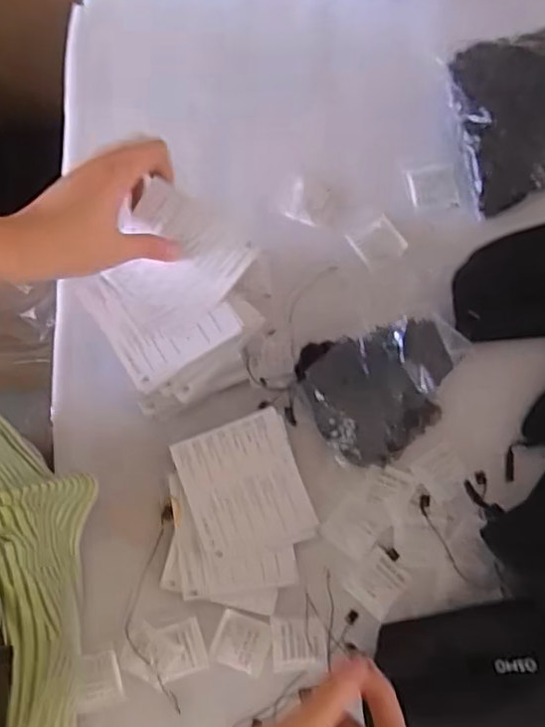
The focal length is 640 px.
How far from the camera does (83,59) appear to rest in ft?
2.098

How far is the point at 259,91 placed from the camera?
0.623 metres

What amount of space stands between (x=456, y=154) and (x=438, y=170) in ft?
0.061

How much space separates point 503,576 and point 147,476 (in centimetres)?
28.4

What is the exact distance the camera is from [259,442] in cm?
50.0

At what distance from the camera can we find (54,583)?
1.268 ft

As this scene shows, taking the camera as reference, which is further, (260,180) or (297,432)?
(260,180)

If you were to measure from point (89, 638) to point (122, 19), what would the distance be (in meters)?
0.576

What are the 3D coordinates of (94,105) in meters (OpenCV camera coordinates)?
(-0.168, -0.238, 0.612)

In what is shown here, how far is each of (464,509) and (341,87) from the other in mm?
388

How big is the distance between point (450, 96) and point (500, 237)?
0.128 metres

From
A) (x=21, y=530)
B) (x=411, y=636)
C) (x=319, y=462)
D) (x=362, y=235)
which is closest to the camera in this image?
(x=21, y=530)

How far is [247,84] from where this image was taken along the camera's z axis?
24.67 inches

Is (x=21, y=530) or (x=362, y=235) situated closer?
(x=21, y=530)

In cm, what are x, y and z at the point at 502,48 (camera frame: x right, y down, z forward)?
(18.2, -24.8, 54.8)

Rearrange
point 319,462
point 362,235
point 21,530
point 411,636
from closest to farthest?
point 21,530 → point 411,636 → point 319,462 → point 362,235

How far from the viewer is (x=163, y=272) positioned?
1.594 ft

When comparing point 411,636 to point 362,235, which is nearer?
point 411,636

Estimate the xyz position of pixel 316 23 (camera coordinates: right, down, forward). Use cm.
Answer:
(3.9, -31.1, 62.6)

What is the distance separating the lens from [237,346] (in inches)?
18.92

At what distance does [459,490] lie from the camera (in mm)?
499

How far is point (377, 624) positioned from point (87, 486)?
9.61 inches

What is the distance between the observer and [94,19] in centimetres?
64.8
